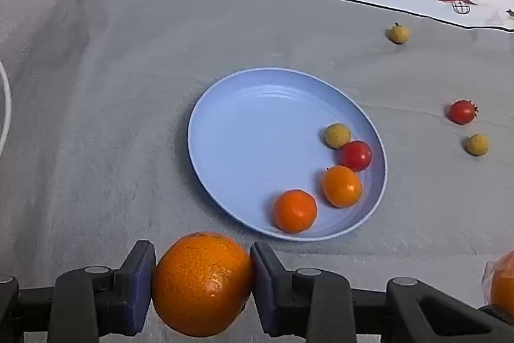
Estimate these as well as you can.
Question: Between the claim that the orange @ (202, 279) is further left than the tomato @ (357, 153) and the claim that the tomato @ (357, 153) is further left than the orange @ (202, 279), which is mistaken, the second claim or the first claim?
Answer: The second claim

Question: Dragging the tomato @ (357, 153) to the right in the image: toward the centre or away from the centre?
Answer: Away from the centre

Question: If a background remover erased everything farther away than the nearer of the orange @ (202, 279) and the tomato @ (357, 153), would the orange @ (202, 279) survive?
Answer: Yes

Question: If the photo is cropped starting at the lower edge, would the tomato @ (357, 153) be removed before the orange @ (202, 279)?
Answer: No

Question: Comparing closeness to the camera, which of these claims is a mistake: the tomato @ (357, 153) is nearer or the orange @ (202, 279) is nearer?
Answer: The tomato is nearer

